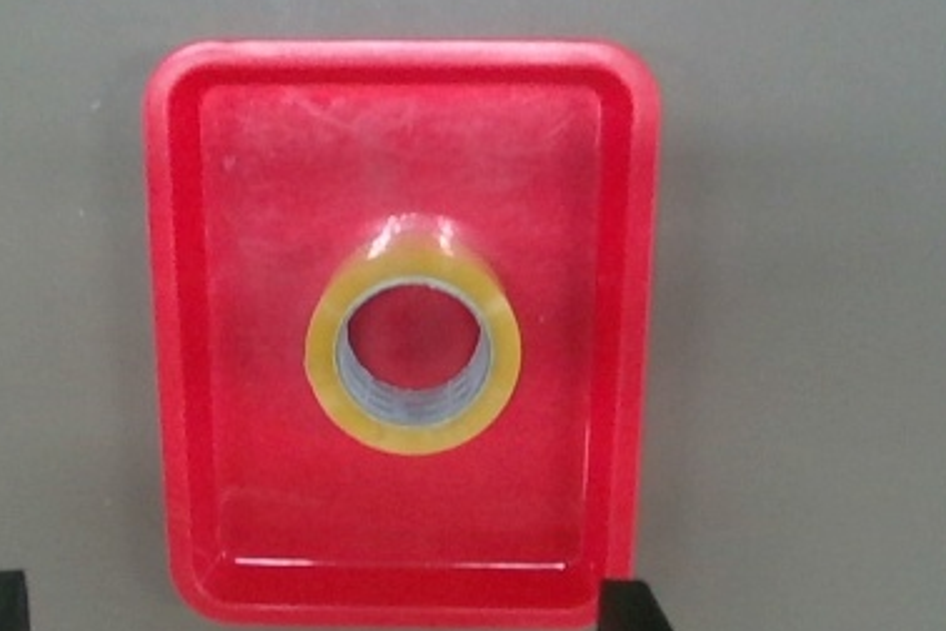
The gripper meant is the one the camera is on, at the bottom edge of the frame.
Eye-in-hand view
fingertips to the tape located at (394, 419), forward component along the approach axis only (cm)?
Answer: 34.6 centimeters
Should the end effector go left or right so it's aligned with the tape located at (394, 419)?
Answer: right
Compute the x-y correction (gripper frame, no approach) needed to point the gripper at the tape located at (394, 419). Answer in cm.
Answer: right by 1.8 centimeters, down by 7.1 centimeters
